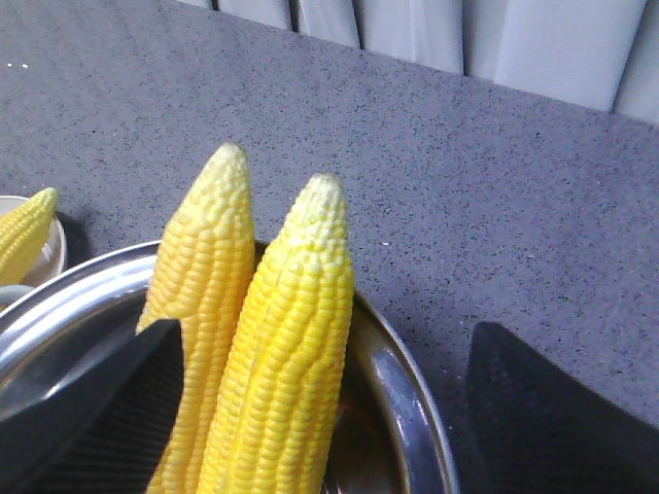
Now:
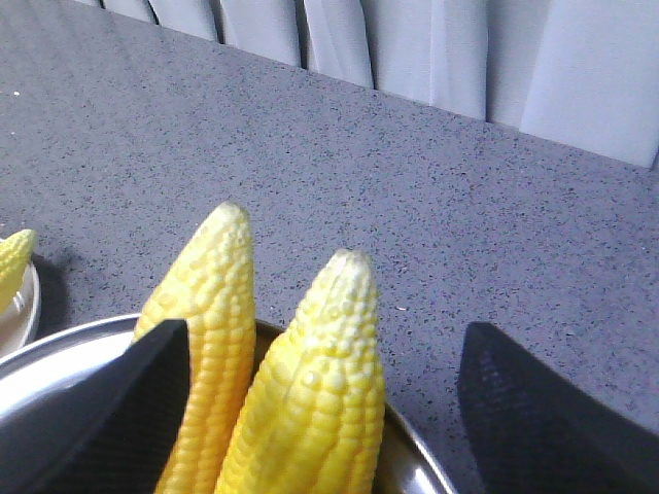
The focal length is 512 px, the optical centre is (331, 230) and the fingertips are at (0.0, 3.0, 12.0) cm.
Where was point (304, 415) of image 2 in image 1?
[291, 292]
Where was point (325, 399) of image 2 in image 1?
[306, 281]
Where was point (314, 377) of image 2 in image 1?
[298, 265]
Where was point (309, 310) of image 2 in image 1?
[293, 219]
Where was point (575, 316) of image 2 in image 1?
[535, 242]
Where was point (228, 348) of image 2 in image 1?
[233, 254]
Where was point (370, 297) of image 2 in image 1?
[339, 208]
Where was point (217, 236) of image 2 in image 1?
[222, 168]
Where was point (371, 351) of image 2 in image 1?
[341, 247]
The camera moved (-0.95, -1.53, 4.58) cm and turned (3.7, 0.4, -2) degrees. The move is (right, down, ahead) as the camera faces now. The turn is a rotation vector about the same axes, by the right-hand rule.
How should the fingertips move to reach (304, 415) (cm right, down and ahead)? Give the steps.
Match in image 1: (291, 292)
Lens distortion: small
With the camera's turn undone = (291, 292) rotated by (-3.7, -0.4, 2) degrees = (284, 324)
Parallax in y = 324 - 415 = -91 px
Pixels from centre = 324 - 230 = 94 px
Depth = (focal length * move down - pixels from centre * move ahead) / parallax = (512 * (-1.53) - 94 * 4.58) / (-91) = (-783.36 - 430.52) / (-91) = -1213.88 / (-91) = 13.3 cm
Right of the camera = (x - centre x) * depth / focal length = (304 - 331) * 13.3 / 512 = -0.7 cm
Down from the camera = (y - centre y) * depth / focal length = (415 - 230) * 13.3 / 512 = 4.8 cm
Offset = (right, down, depth) - fingertips = (-0.7, 4.8, 13.3) - (0.0, 3.0, 12.0) = (-0.7, 1.8, 1.3) cm
Would closing now pinch that exact spot? no
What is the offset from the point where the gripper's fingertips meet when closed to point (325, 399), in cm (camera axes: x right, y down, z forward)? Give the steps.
Match in image 1: (306, 281)
Lens distortion: small
With the camera's turn undone = (306, 281) rotated by (-3.7, -0.4, 2) degrees = (300, 314)
Parallax in y = 314 - 399 = -85 px
Pixels from centre = 314 - 230 = 84 px
Depth = (focal length * move down - pixels from centre * move ahead) / parallax = (512 * (-1.53) - 84 * 4.58) / (-85) = (-783.36 - 384.72) / (-85) = -1168.08 / (-85) = 13.7 cm
Right of the camera = (x - centre x) * depth / focal length = (325 - 331) * 13.7 / 512 = -0.2 cm
Down from the camera = (y - centre y) * depth / focal length = (399 - 230) * 13.7 / 512 = 4.5 cm
Offset = (right, down, depth) - fingertips = (-0.2, 4.5, 13.7) - (0.0, 3.0, 12.0) = (-0.2, 1.5, 1.7) cm
Would closing now pinch that exact spot? no
